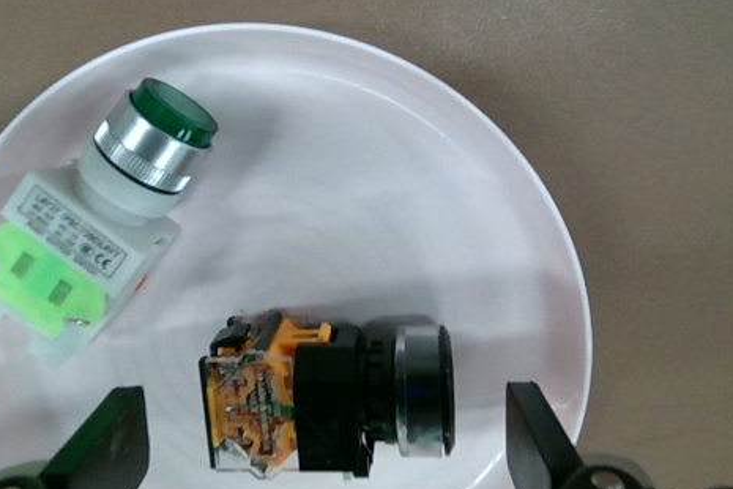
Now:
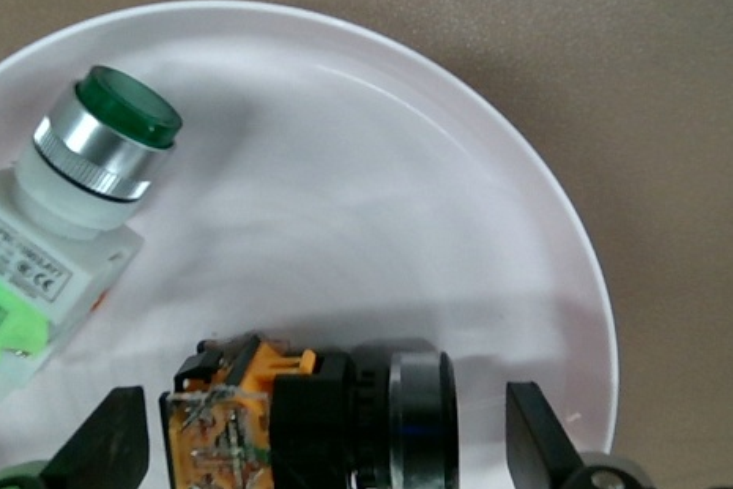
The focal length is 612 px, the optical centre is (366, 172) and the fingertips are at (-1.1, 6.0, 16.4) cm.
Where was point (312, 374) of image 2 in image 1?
[329, 342]
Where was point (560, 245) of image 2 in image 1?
[543, 235]
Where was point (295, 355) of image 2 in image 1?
[313, 328]
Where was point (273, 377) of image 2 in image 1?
[295, 345]
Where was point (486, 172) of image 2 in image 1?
[478, 171]
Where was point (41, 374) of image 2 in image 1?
[92, 345]
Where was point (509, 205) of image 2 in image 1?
[499, 199]
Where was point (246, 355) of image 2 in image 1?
[271, 328]
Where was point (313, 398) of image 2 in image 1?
[330, 363]
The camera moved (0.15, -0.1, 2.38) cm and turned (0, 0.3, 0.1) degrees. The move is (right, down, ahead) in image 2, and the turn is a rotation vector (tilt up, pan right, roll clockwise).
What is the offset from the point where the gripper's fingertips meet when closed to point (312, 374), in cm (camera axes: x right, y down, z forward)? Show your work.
In image 1: (329, 342)
Lens distortion: small
With the camera's turn undone = (329, 342) rotated by (0, -0.3, -0.1) degrees = (326, 342)
Disparity in y = 342 - 374 = -32 px
Pixels from centre = 342 - 172 = 170 px
Depth = (focal length * move down - pixels from centre * move ahead) / disparity = (612 * (-0.1) - 170 * 2.38) / (-32) = (-61.2 - 404.6) / (-32) = -465.8 / (-32) = 14.6 cm
Right of the camera = (x - centre x) * depth / focal length = (312 - 366) * 14.6 / 612 = -1.3 cm
Down from the camera = (y - centre y) * depth / focal length = (374 - 172) * 14.6 / 612 = 4.8 cm
From the fingertips = (right, down, depth) - fingertips = (-1.3, 4.8, 14.6) - (-1.1, 6.0, 16.4) = (-0.2, -1.2, -1.8) cm
If I closed now, would that point be between the fingertips? maybe
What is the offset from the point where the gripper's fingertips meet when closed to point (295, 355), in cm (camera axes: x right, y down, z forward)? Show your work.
In image 1: (313, 328)
Lens distortion: small
With the camera's turn undone = (313, 328) rotated by (0, -0.3, -0.1) degrees = (310, 328)
Disparity in y = 328 - 355 = -27 px
Pixels from centre = 328 - 172 = 156 px
Depth = (focal length * move down - pixels from centre * move ahead) / disparity = (612 * (-0.1) - 156 * 2.38) / (-27) = (-61.2 - 371.28) / (-27) = -432.48 / (-27) = 16.0 cm
Right of the camera = (x - centre x) * depth / focal length = (295 - 366) * 16.0 / 612 = -1.9 cm
Down from the camera = (y - centre y) * depth / focal length = (355 - 172) * 16.0 / 612 = 4.8 cm
From the fingertips = (right, down, depth) - fingertips = (-1.9, 4.8, 16.0) - (-1.1, 6.0, 16.4) = (-0.8, -1.2, -0.4) cm
If I closed now, would that point be between the fingertips? maybe
